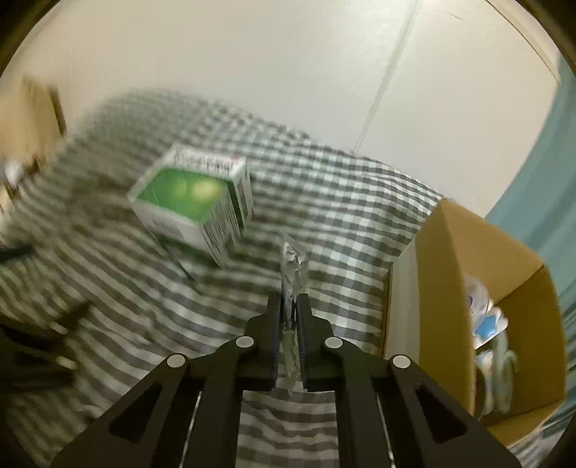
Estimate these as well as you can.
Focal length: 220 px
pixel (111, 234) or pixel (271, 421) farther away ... pixel (111, 234)
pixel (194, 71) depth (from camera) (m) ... 0.280
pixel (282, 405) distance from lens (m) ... 0.126
